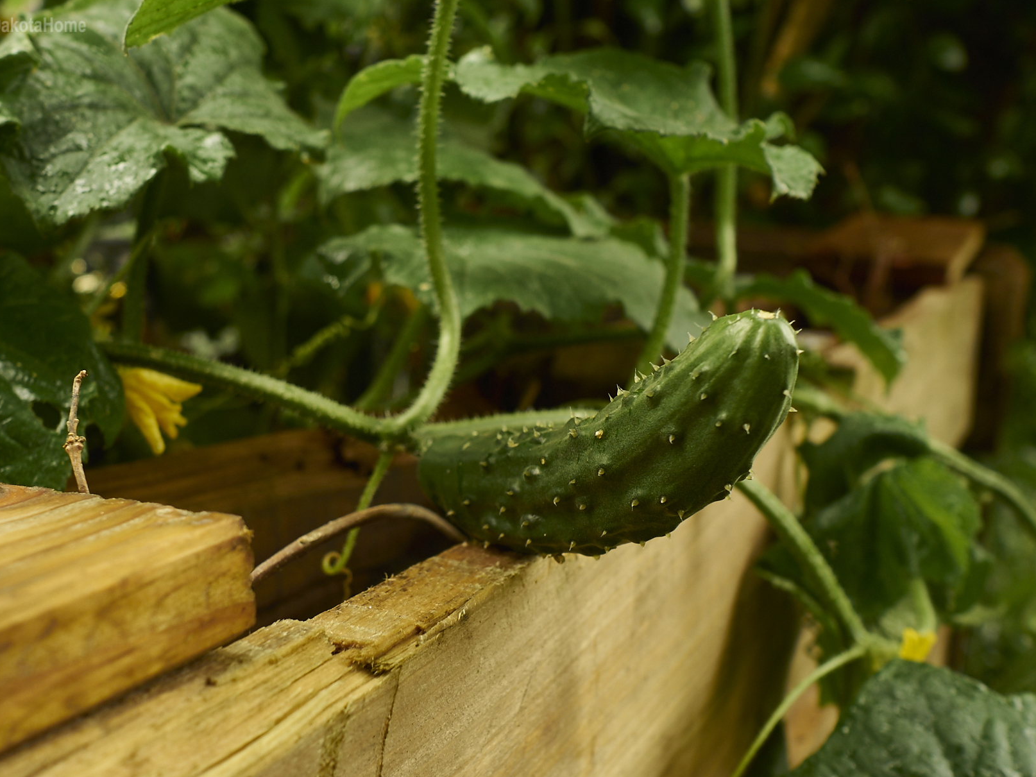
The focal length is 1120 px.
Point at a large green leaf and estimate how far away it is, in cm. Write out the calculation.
Pixel: (526, 273)
Edge pixels: (327, 244), (696, 303)
Span in pixels = √((696 − 327)² + (303 − 244)²) = 374 px
Actual span ≈ 13.1 cm
Depth = focal length × actual span ÷ span in pixels = 1120 × 13.1 ÷ 374 = 39.2 cm
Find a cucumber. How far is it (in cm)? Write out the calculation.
Pixel: (620, 450)
Edge pixels: (450, 517), (793, 380)
Span in pixels = √((793 − 450)² + (517 − 380)²) = 369 px
Actual span ≈ 8.2 cm
Depth = focal length × actual span ÷ span in pixels = 1120 × 8.2 ÷ 369 = 24.9 cm
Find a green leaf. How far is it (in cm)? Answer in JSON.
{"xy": [111, 106], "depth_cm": 33.2}
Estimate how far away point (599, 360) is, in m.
0.479
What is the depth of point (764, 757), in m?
0.434
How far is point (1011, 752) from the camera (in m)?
0.346
